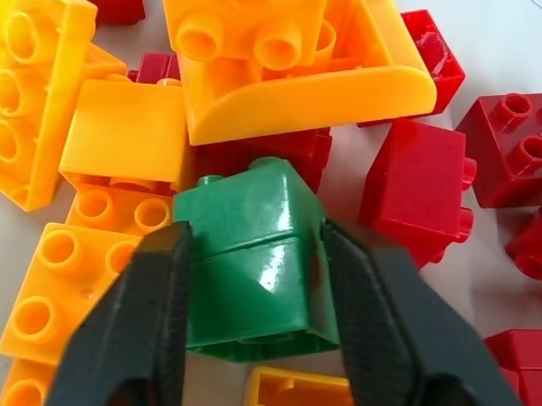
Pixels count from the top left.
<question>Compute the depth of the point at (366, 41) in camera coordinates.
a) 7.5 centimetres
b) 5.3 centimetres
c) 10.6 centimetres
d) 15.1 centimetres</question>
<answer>c</answer>
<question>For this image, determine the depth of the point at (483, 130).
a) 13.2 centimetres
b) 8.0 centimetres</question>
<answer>a</answer>
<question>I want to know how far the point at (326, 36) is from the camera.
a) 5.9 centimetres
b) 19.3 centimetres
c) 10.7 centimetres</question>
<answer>c</answer>
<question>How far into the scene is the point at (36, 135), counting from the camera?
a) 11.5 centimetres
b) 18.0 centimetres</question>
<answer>a</answer>
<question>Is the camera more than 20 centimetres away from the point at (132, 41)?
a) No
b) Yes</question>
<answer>a</answer>
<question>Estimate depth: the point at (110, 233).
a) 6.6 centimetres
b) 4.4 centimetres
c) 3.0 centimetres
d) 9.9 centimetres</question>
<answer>d</answer>
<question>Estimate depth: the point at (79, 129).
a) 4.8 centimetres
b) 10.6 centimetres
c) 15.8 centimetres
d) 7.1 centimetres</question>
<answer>b</answer>
